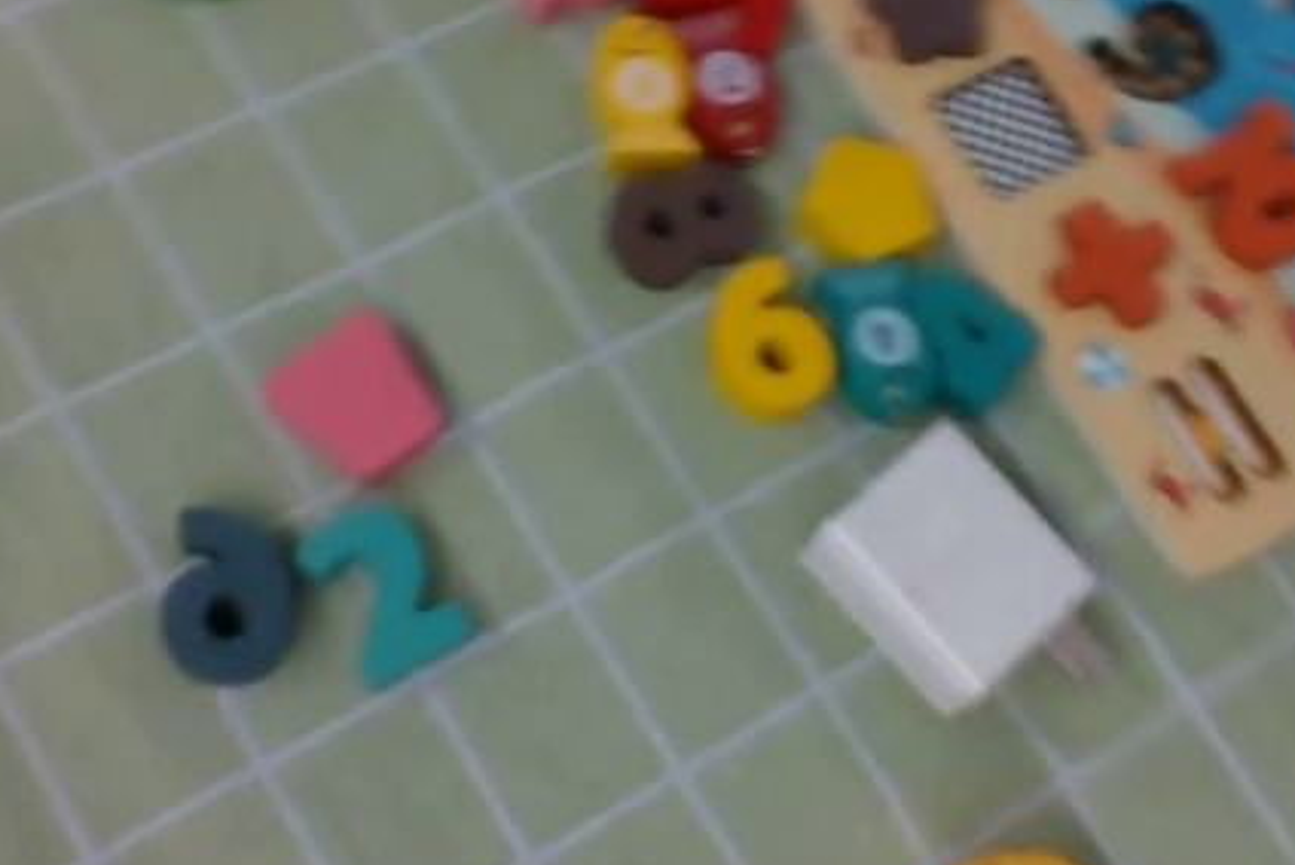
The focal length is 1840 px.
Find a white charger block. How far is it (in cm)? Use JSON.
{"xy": [939, 560], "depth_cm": 41.6}
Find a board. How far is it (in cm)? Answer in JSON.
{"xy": [1156, 32], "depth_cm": 50.8}
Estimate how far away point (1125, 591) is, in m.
0.445
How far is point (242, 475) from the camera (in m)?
0.419
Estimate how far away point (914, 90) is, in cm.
48.8
